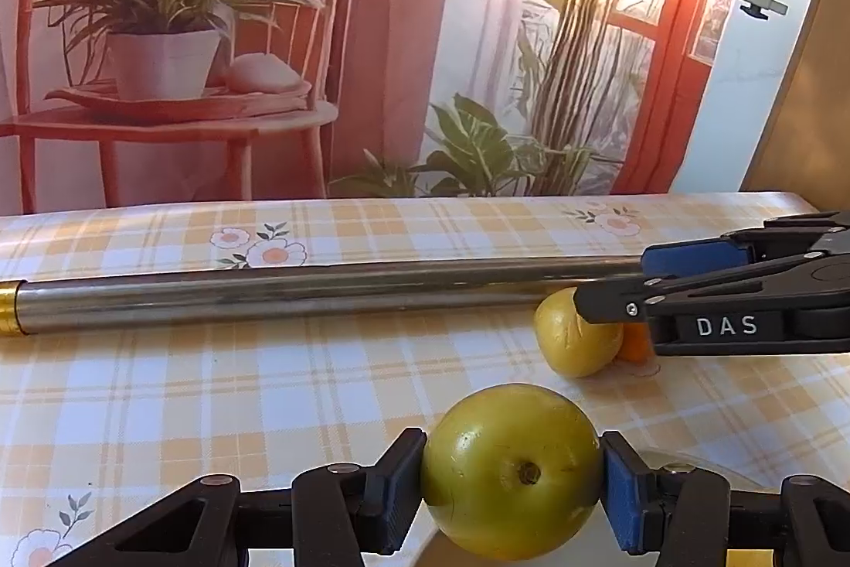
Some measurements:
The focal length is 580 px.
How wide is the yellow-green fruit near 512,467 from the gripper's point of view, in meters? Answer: Around 0.042 meters.
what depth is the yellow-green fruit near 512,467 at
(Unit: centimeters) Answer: Around 12.4 centimeters.
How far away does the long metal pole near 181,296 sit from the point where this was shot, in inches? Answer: Around 10.5 inches.
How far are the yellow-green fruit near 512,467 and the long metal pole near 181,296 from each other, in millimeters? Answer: Around 224 millimeters.
